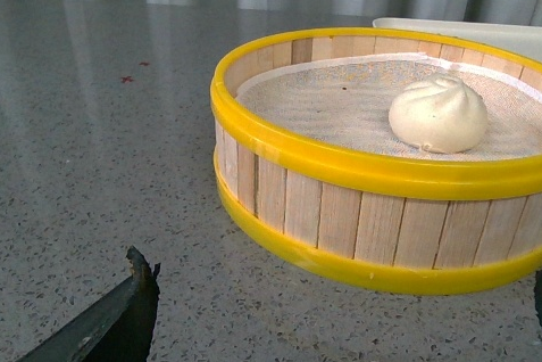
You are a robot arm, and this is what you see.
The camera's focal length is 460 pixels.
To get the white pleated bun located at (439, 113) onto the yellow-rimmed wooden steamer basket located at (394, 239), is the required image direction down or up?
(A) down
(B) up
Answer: A
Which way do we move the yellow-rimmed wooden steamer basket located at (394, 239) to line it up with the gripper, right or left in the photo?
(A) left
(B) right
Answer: A
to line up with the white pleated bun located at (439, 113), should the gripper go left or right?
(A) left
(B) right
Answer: B
